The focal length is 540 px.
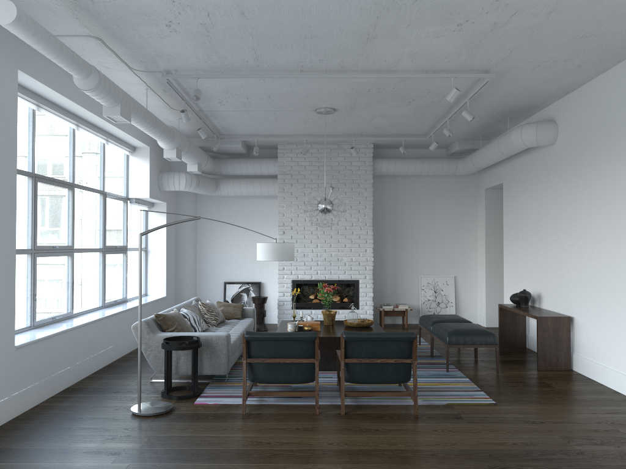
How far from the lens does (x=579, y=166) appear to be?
6.13 metres

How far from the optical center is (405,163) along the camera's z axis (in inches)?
375

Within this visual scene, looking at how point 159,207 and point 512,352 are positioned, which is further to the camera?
point 159,207

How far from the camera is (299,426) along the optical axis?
4.30m

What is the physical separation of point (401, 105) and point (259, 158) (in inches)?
136

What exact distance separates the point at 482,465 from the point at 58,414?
135 inches

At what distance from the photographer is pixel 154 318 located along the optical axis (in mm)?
5779

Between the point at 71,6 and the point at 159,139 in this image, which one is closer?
the point at 71,6

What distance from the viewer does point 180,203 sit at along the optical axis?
9750mm

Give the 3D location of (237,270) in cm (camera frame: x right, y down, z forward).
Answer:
(-139, 66, 999)

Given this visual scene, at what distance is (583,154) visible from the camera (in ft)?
19.8

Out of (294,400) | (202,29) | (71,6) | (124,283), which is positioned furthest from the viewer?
(124,283)

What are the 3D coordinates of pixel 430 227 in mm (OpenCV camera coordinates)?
(2168, -129, 9986)

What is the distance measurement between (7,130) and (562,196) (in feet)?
19.4

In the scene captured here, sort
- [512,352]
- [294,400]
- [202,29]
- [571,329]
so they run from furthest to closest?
[512,352] > [571,329] > [294,400] > [202,29]

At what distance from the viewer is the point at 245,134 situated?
8725 mm

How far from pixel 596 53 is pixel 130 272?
111ft

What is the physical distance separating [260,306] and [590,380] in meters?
5.09

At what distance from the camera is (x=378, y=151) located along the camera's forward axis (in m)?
10.0

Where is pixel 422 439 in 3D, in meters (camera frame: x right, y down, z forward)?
(0.80, 1.52, 4.00)

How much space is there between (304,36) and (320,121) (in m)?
3.18

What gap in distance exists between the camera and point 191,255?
9.86m

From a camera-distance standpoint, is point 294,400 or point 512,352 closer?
point 294,400
